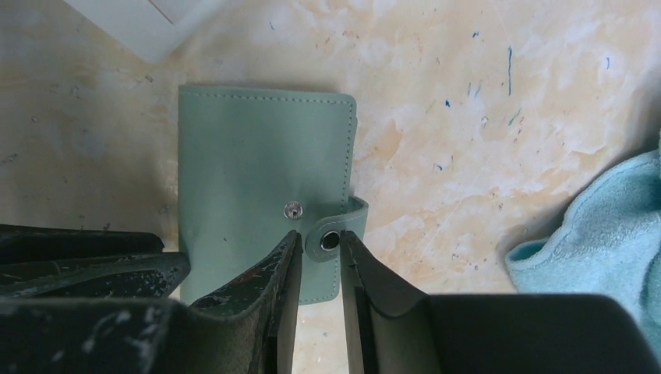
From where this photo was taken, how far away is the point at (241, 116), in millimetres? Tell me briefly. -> Somewhere near 136 mm.
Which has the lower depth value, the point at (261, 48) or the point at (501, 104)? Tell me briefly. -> Should be the point at (261, 48).
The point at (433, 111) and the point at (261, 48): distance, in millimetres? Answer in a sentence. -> They're about 91 mm apart.
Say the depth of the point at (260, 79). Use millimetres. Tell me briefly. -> Maybe 149 mm.
